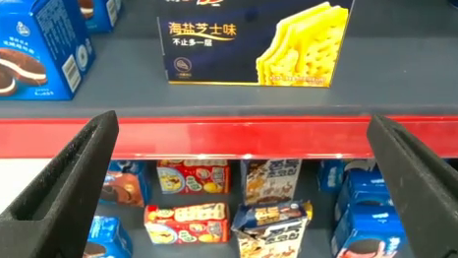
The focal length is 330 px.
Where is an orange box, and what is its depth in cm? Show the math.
Position in the image: (192, 225)
Edge pixels: (145, 225), (227, 222)
Size in the image = sqrt((227 - 145)^2 + (225 - 222)^2) = 82 px
Actual size: about 15.2 cm
Distance = focal length * actual size / size in the image = 330 * 15.2 / 82 = 61.2 cm
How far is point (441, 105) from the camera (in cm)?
30.7
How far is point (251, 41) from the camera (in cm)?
29.5
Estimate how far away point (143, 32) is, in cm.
40.6
